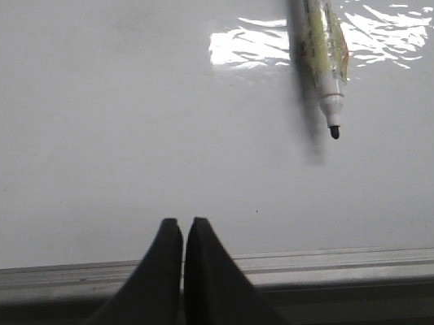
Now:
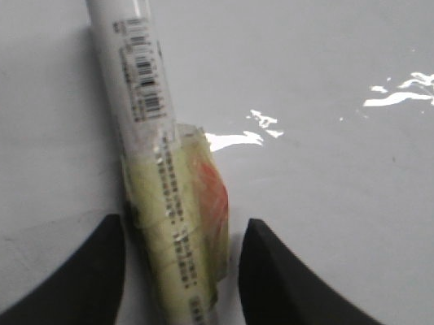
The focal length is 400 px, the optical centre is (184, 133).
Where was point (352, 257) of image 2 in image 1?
[414, 101]
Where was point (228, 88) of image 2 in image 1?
[350, 12]
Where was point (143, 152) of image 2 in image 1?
[317, 7]
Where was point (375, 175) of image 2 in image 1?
[427, 63]
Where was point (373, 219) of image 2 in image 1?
[426, 84]
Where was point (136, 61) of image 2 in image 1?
out of view
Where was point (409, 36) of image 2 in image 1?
out of view
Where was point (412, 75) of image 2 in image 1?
out of view
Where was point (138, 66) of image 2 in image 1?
out of view
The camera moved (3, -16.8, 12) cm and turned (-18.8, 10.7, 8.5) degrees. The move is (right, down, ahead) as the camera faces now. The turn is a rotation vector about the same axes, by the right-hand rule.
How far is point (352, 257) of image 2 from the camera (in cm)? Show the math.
In image 1: (414, 101)
Lens distortion: small
With the camera's turn undone = (414, 101) rotated by (18.8, -10.7, -8.5) degrees = (322, -61)
Shift in y = -61 - 257 = -318 px
Pixels from centre = -61 - 133 = -194 px
Depth = (focal length * move down - pixels from centre * move ahead) / shift = (400 * (-16.8) - (-194) * 12) / (-318) = (-6720 - (-2328)) / (-318) = -4392 / (-318) = 13.8 cm
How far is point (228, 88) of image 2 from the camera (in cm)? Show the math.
In image 1: (350, 12)
Lens distortion: small
With the camera's turn undone = (350, 12) rotated by (18.8, -10.7, -8.5) degrees = (257, -163)
Shift in y = -163 - 88 = -251 px
Pixels from centre = -163 - 133 = -296 px
Depth = (focal length * move down - pixels from centre * move ahead) / shift = (400 * (-16.8) - (-296) * 12) / (-251) = (-6720 - (-3552)) / (-251) = -3168 / (-251) = 12.6 cm
